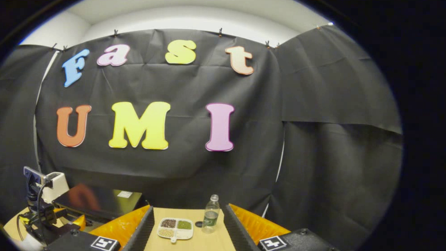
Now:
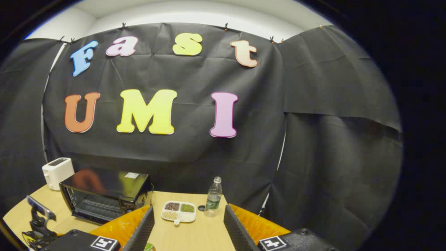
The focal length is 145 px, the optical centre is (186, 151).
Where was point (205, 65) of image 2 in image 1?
[199, 74]
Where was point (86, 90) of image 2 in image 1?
[78, 102]
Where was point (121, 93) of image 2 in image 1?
[113, 106]
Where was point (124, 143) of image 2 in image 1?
[117, 158]
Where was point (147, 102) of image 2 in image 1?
[139, 116]
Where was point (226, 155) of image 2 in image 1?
[223, 169]
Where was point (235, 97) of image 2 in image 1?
[231, 108]
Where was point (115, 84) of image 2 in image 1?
[106, 96]
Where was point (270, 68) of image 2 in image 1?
[266, 74]
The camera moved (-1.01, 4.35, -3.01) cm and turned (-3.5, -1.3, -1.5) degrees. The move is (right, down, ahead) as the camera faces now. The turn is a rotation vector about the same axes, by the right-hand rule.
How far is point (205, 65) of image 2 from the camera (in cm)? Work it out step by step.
Match in image 1: (199, 74)
Lens distortion: too large to triangulate
Estimated depth ≈ 74.0 cm
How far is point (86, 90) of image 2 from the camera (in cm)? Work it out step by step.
Match in image 1: (78, 102)
Lens distortion: too large to triangulate
Estimated depth ≈ 71.8 cm
